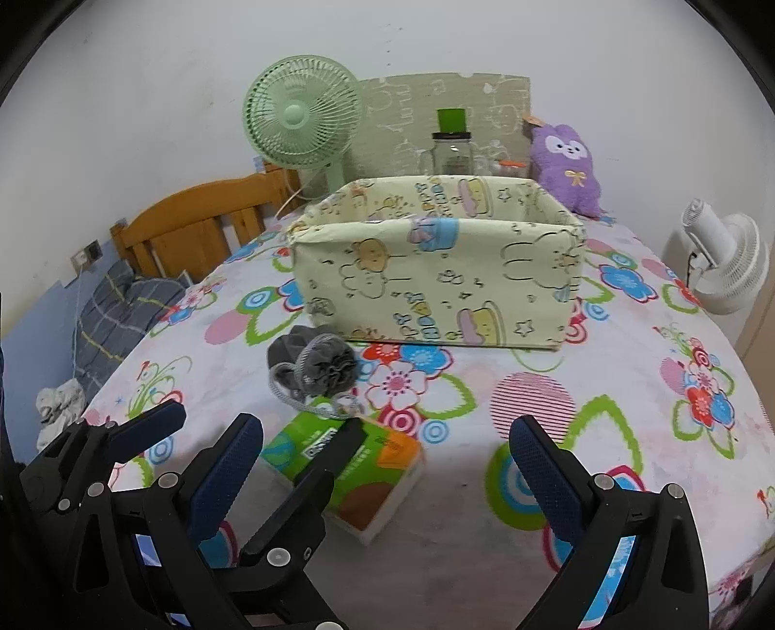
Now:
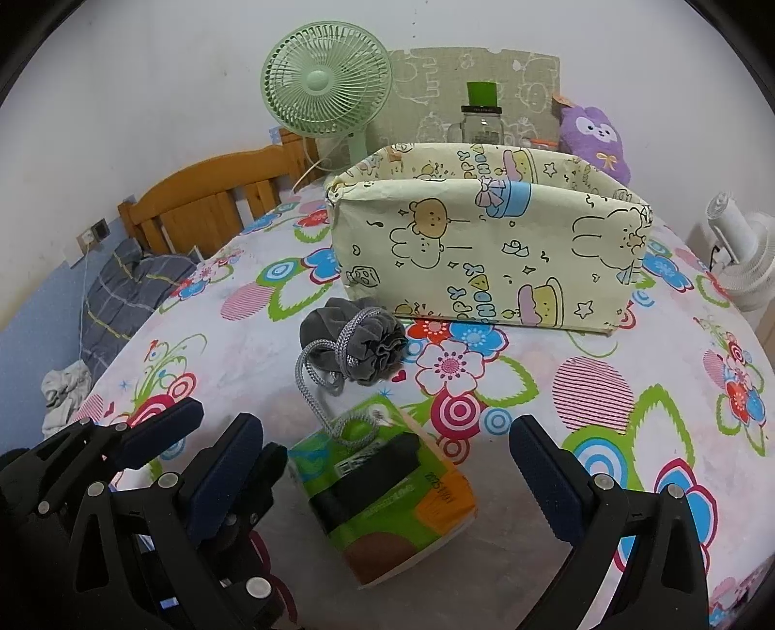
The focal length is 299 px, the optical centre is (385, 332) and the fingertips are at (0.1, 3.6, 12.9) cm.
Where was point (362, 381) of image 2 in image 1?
[317, 397]
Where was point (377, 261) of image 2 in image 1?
[330, 293]
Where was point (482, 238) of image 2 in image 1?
[419, 270]
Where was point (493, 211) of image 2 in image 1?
[425, 245]
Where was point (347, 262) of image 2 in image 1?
[306, 294]
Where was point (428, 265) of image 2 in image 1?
[374, 295]
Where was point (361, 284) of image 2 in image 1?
[320, 313]
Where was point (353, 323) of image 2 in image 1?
[309, 348]
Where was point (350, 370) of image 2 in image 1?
[307, 387]
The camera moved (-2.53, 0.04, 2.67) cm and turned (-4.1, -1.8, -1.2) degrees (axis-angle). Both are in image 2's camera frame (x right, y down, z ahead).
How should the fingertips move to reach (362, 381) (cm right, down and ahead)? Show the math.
In image 1: (317, 397)
Lens distortion: small
With the camera's turn undone = (317, 397) rotated by (4.1, 1.8, 1.2) degrees = (327, 373)
Disparity in x = 327 - 362 = -35 px
Pixels from centre = 327 - 385 = -58 px
Depth = (focal length * move right - pixels from centre * move ahead) / disparity = (299 * (-2.53) - (-58) * 2.67) / (-35) = (-756.47 - (-154.86)) / (-35) = -601.61 / (-35) = 17.2 cm
Right of the camera = (x - centre x) * depth / focal length = (362 - 385) * 17.2 / 299 = -1.3 cm
Down from the camera = (y - centre y) * depth / focal length = (381 - 332) * 17.2 / 299 = 2.8 cm
Offset = (right, down, depth) - fingertips = (-1.3, 2.8, 17.2) - (0.1, 3.6, 12.9) = (-1.4, -0.8, 4.3) cm
Between the fingers? no
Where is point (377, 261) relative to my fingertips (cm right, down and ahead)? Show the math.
In image 1: (330, 293)
Lens distortion: small
With the camera's turn undone = (330, 293) rotated by (4.1, 1.8, 1.2) degrees = (340, 270)
Disparity in x = 340 - 377 = -37 px
Pixels from centre = 340 - 385 = -45 px
Depth = (focal length * move right - pixels from centre * move ahead) / disparity = (299 * (-2.53) - (-45) * 2.67) / (-37) = (-756.47 - (-120.15)) / (-37) = -636.32 / (-37) = 17.2 cm
Right of the camera = (x - centre x) * depth / focal length = (377 - 385) * 17.2 / 299 = -0.5 cm
Down from the camera = (y - centre y) * depth / focal length = (261 - 332) * 17.2 / 299 = -4.1 cm
Offset = (right, down, depth) - fingertips = (-0.5, -4.1, 17.2) - (0.1, 3.6, 12.9) = (-0.6, -7.7, 4.3) cm
Between the fingers? no
